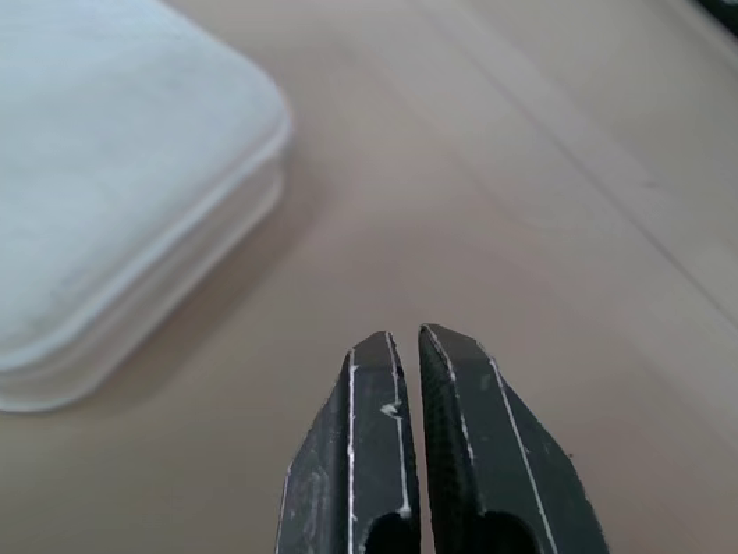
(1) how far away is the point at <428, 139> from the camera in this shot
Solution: About 17.0 centimetres from the camera.
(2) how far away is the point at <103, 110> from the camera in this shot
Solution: About 11.6 centimetres from the camera.
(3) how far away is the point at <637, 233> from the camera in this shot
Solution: About 17.2 centimetres from the camera.
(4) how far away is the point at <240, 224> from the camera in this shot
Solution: About 12.4 centimetres from the camera.
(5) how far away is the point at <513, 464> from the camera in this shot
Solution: About 6.3 centimetres from the camera.
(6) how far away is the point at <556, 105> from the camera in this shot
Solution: About 19.5 centimetres from the camera.
